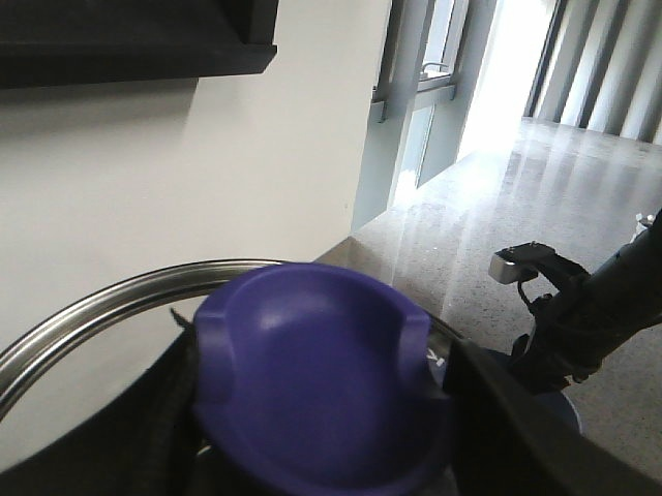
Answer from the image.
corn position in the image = not in this picture
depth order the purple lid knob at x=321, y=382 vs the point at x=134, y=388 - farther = the purple lid knob at x=321, y=382
